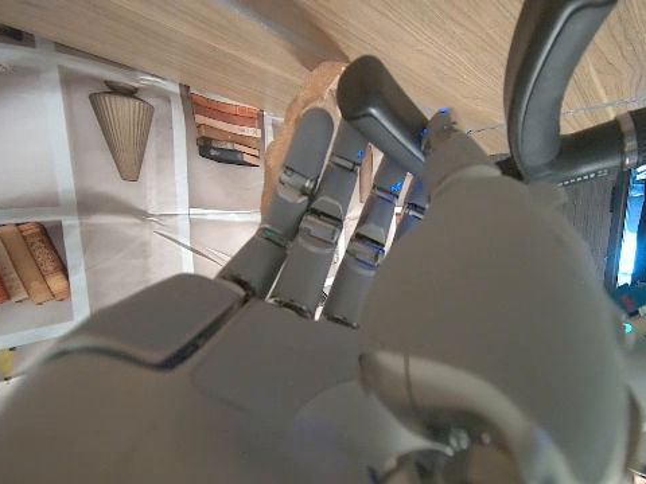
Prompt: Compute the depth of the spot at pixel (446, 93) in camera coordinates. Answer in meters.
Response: 0.467 meters.

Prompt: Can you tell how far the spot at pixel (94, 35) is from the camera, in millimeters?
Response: Maybe 439 millimeters.

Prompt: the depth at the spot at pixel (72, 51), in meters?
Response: The depth is 0.480 meters.

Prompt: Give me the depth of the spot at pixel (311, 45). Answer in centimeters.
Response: That's 39.0 centimeters.

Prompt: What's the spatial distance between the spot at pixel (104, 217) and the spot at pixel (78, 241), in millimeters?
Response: Just about 46 millimeters.

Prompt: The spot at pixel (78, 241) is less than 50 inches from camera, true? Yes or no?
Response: yes

